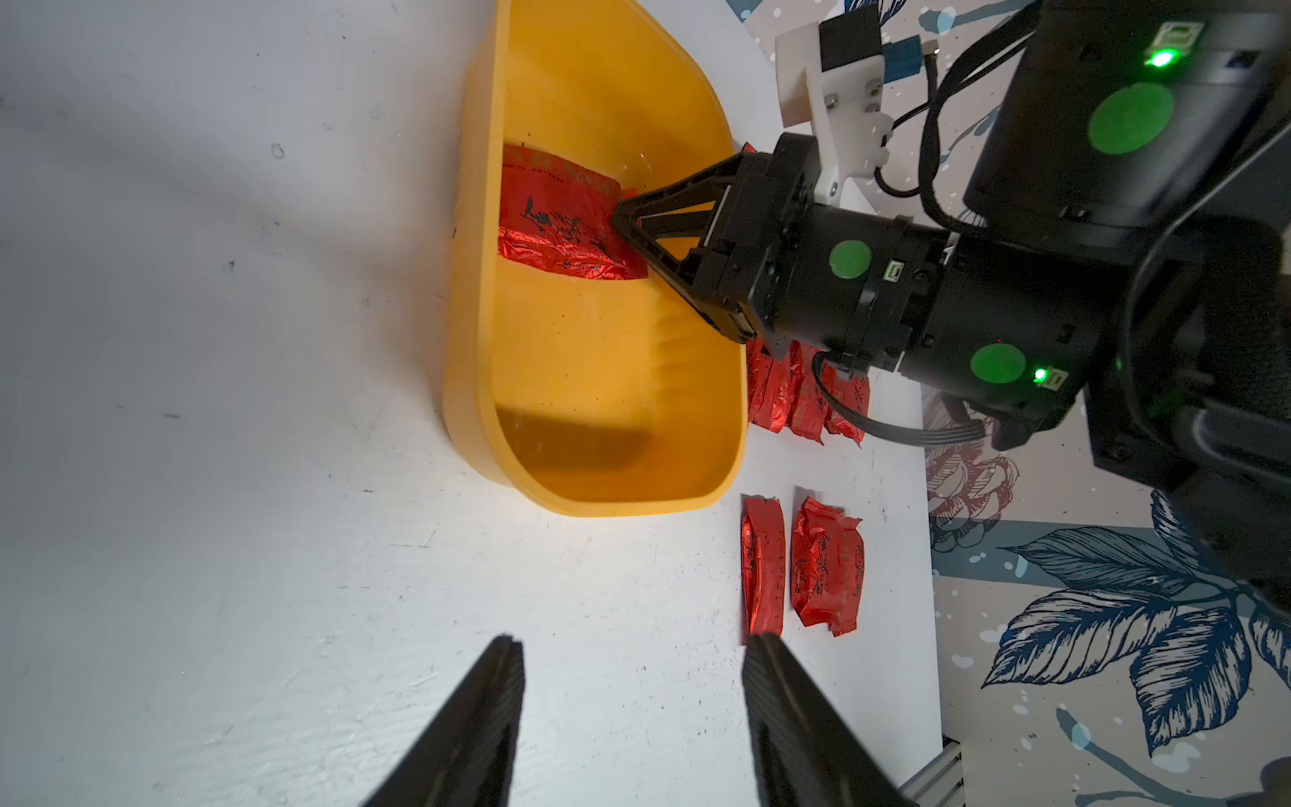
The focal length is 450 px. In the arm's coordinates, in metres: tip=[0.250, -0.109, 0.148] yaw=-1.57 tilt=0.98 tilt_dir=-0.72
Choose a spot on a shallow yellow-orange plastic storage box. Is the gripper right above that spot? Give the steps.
Shallow yellow-orange plastic storage box: at (594, 385)
Where the gripper would land: (409, 574)
Error right in the image ≈ 0.089 m
Error up in the image ≈ 0.089 m
Image right, in the arm's axes = (cos(yaw), sin(yaw)) = (cos(-1.57), sin(-1.57)) = (0.001, -1.000)
Image up, in the arm's axes = (-sin(yaw), cos(yaw)) = (1.000, 0.001)
Move = error right × image right + error up × image up = 0.089 × (0.001, -1.000) + 0.089 × (1.000, 0.001) = (0.089, -0.089) m
Goal = tip + move = (0.250, -0.109) + (0.089, -0.089) = (0.339, -0.198) m
Length of the move = √(0.089² + (-0.089)²) = 0.126 m
Lined up (within 0.02 m)? 0.126 ≥ 0.02, so no
